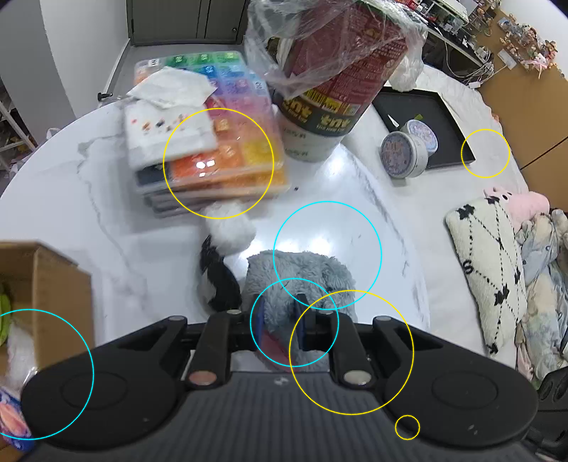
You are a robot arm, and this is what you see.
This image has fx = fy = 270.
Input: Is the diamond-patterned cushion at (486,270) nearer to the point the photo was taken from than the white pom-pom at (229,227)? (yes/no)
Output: no
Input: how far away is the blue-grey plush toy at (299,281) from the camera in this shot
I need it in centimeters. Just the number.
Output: 15.7
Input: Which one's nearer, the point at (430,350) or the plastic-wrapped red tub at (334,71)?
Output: point at (430,350)
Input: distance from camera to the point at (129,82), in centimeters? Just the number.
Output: 107.5
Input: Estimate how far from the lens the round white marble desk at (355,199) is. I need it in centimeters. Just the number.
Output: 30.8
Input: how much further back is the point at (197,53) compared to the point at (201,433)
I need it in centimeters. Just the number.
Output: 20.7
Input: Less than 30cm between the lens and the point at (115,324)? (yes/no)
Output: yes
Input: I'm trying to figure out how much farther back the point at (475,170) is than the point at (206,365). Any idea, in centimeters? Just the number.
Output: 80.0
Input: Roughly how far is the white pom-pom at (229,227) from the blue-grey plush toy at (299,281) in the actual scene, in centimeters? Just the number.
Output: 9.2
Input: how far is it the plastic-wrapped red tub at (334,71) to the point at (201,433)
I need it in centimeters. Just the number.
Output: 20.2
